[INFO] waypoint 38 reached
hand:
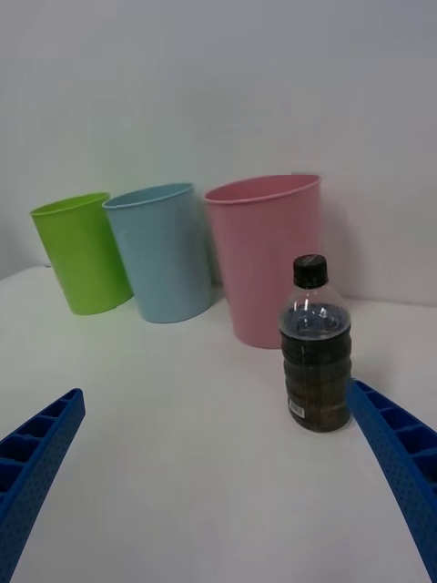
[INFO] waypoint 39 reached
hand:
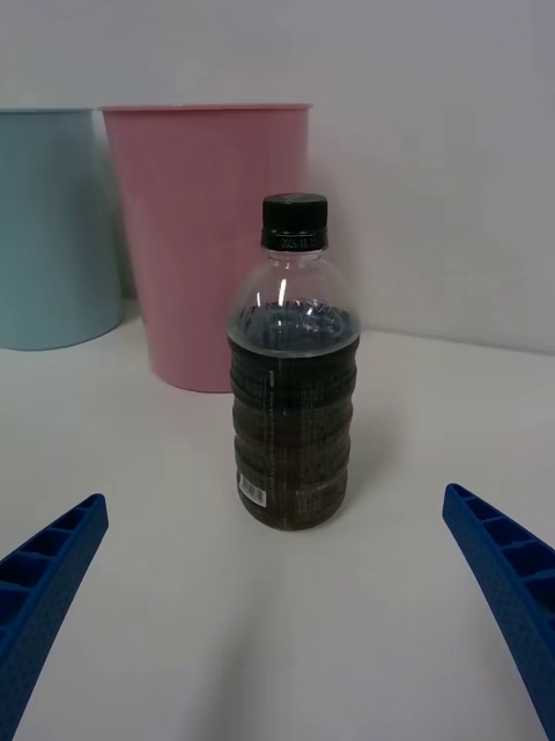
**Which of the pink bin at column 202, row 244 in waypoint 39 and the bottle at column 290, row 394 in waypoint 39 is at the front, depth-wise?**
bottle

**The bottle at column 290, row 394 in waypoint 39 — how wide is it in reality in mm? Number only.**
65

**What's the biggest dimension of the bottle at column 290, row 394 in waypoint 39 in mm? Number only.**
185

